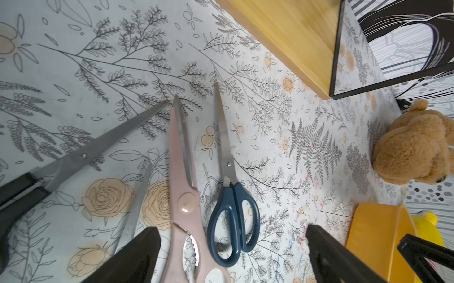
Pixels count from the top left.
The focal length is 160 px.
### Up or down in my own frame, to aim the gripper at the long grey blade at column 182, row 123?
Up

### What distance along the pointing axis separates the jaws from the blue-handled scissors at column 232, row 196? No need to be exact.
About 6cm

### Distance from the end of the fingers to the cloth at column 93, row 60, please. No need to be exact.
About 14cm

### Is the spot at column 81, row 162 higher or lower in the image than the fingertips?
Higher

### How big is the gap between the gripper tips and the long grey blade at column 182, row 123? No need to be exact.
About 9cm

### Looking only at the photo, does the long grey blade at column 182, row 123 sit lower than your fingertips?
No

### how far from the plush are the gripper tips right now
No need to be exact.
About 43cm

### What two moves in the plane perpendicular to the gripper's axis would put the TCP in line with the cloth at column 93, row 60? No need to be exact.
10cm left and 9cm up

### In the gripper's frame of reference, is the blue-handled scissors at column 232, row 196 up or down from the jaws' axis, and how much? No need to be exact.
3cm down

